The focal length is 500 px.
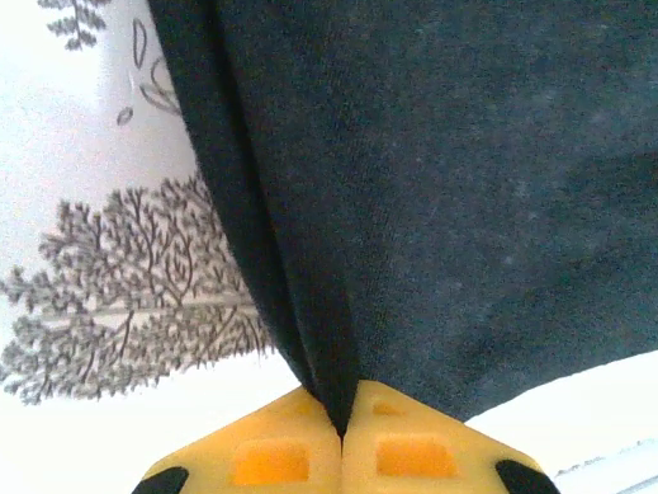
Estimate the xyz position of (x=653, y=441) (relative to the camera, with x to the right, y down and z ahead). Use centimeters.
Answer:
(13.4, 8.0, 20.4)

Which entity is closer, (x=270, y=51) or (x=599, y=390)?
(x=270, y=51)

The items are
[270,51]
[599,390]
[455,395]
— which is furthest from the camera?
[599,390]

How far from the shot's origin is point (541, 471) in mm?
62

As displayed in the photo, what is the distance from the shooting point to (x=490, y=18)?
94mm

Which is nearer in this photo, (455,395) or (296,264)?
(296,264)

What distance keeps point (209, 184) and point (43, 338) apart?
4.2cm

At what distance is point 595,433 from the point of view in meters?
0.182

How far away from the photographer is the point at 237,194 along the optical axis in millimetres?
90

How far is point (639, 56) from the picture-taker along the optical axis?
0.109 meters

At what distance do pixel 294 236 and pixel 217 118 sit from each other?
0.084 feet

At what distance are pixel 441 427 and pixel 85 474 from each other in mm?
78

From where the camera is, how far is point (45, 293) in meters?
0.087

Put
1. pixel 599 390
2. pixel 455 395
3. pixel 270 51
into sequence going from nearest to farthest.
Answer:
1. pixel 270 51
2. pixel 455 395
3. pixel 599 390

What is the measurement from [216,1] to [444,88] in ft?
0.154

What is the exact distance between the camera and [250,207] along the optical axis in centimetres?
9.1

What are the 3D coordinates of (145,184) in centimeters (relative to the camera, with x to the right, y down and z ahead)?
(-3.2, -1.1, 8.6)

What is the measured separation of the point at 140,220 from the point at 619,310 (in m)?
0.134

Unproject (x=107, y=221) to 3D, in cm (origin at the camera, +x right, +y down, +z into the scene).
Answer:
(-3.9, -0.4, 8.6)

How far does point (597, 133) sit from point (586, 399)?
3.92 inches

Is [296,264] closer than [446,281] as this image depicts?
Yes

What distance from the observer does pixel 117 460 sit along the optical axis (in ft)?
0.351

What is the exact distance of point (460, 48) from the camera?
0.095 metres
